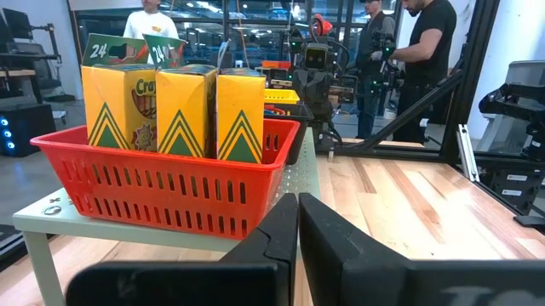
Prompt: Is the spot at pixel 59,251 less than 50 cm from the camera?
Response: yes

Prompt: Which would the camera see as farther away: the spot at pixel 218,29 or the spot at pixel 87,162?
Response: the spot at pixel 218,29

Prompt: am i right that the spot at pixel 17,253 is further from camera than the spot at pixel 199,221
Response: yes

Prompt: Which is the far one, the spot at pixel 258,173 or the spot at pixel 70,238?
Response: the spot at pixel 70,238

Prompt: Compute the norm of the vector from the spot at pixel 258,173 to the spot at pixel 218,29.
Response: 470.5 cm

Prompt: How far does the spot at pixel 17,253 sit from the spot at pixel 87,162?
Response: 30.6 cm

